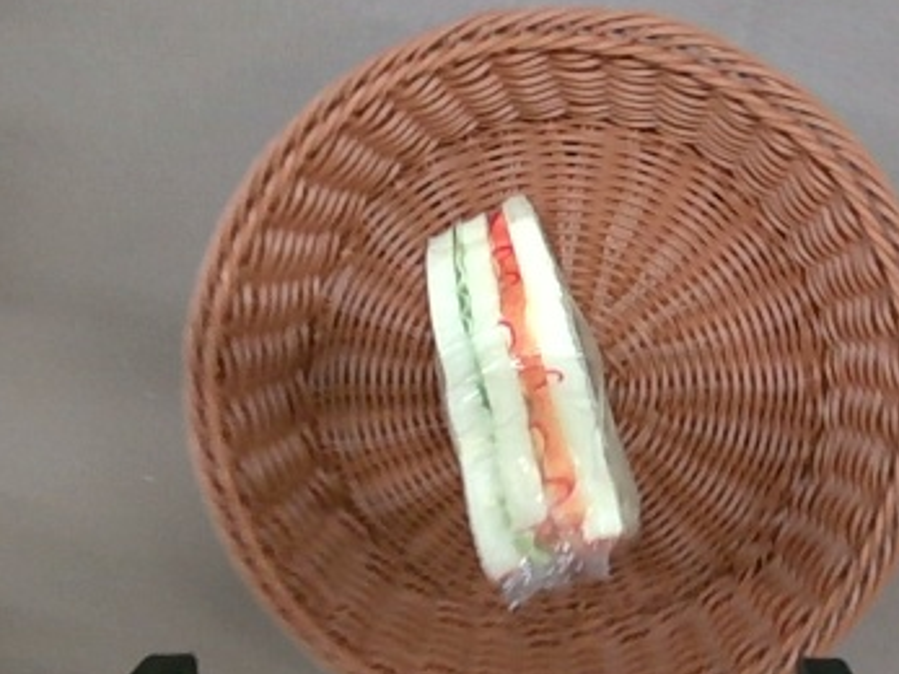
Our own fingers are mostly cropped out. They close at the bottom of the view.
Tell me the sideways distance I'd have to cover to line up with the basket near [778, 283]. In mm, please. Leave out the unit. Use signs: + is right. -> 97
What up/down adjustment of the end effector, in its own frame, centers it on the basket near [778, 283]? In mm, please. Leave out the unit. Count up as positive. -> 37
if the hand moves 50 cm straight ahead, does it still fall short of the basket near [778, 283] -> no
